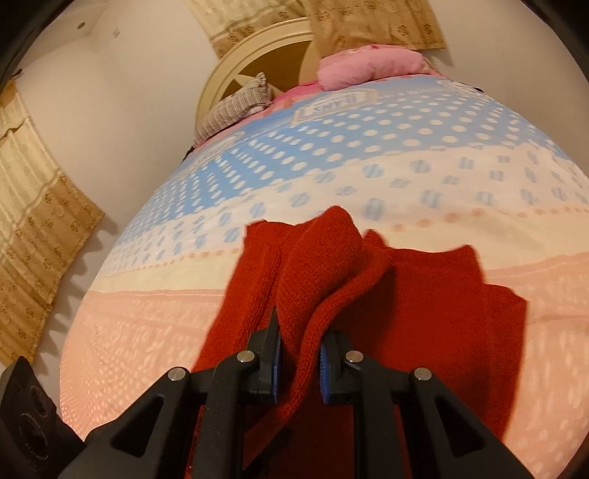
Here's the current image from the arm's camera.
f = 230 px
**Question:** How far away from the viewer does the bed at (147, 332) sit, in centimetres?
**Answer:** Maybe 30.7 cm.

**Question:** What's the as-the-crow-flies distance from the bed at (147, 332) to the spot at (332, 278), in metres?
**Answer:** I get 0.358 m.

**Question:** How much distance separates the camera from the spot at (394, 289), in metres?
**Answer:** Depth: 0.158 m.

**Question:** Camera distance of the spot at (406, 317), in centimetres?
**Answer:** Maybe 14.2 cm.

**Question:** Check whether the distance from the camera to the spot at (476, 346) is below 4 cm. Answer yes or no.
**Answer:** No.

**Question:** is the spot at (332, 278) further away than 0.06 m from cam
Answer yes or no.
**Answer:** Yes.

